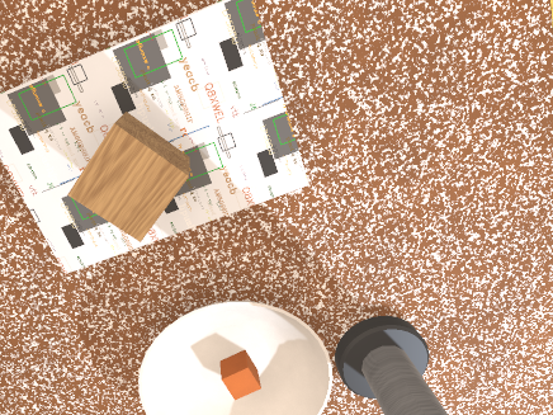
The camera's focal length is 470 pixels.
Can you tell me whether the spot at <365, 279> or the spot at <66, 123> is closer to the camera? spot at <66, 123>
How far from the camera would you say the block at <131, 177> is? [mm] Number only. 303
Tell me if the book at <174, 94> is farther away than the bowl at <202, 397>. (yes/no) no
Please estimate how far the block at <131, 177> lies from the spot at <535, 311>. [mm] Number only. 428
